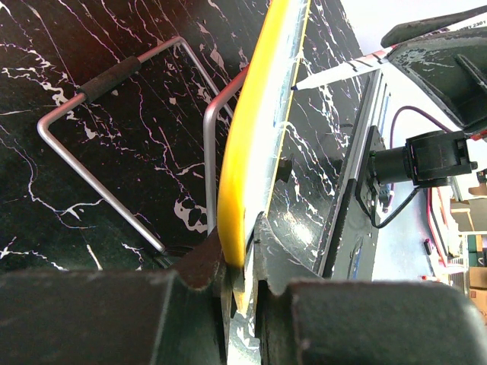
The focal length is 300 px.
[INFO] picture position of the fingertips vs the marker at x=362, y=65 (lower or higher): lower
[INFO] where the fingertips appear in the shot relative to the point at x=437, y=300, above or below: above
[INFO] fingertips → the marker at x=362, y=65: 4.9 inches
